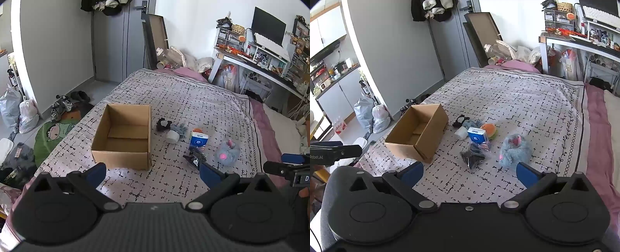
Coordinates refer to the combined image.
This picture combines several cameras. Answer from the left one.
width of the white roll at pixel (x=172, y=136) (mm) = 46
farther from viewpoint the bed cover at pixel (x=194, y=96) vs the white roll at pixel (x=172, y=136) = bed cover
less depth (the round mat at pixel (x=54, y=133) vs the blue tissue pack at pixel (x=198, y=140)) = blue tissue pack
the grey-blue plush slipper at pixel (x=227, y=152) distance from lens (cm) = 38.9
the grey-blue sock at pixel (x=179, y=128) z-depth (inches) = 20.0
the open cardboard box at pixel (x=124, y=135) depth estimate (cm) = 49.1
